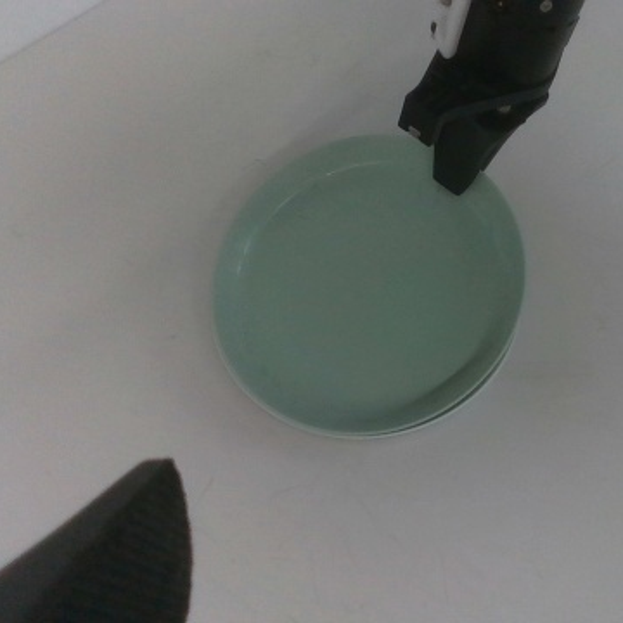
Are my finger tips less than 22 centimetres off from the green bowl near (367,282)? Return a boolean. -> false
